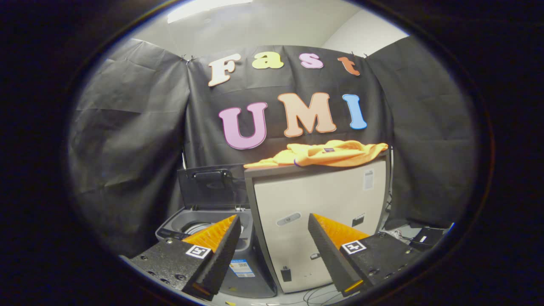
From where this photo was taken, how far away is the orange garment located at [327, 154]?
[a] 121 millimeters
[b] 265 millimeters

b

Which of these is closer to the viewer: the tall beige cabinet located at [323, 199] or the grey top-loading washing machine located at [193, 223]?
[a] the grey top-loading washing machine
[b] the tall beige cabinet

b

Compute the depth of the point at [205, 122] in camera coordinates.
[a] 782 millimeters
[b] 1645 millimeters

a

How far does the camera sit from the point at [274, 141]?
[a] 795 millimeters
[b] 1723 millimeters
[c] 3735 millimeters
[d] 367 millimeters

a

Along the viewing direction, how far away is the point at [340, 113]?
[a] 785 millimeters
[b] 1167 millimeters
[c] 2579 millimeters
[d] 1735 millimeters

a

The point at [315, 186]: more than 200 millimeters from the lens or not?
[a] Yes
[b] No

a

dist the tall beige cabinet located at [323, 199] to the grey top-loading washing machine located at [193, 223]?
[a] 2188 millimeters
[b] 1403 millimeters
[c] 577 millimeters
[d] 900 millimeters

c

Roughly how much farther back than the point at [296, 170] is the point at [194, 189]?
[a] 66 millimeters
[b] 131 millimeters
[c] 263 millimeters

c

